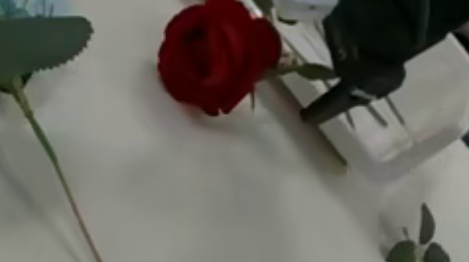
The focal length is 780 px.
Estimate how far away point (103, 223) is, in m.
0.475
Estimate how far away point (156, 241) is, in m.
0.500
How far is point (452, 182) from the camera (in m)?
0.968
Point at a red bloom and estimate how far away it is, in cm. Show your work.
Pixel: (215, 54)
Edges: (172, 97), (250, 13)
Span in the image = √((250 - 172)² + (97 - 13)²) = 115 px
Physical span ≈ 9.1 cm
Distance = focal length × physical span / span in the image = 780 × 9.1 / 115 = 61.7 cm
